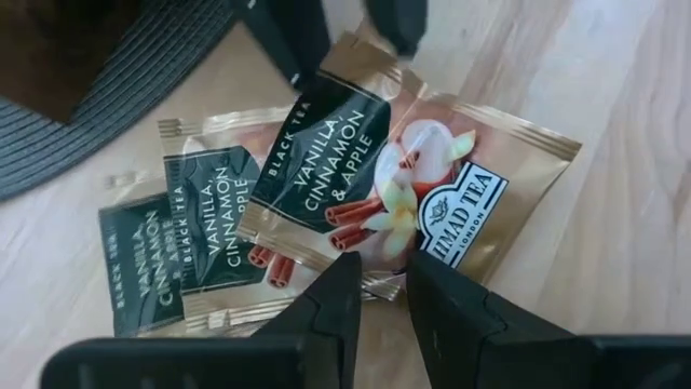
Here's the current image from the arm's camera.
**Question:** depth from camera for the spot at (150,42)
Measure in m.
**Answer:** Maybe 0.14 m.

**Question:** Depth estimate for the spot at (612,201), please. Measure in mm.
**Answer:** It's 94 mm away.

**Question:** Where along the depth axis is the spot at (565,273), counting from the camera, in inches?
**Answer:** The camera is 4 in from the spot at (565,273).

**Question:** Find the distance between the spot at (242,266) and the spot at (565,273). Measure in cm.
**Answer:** It comes to 9 cm.

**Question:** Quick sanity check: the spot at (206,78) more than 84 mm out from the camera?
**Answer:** yes

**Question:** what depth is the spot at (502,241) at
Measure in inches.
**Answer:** Its depth is about 4 in.

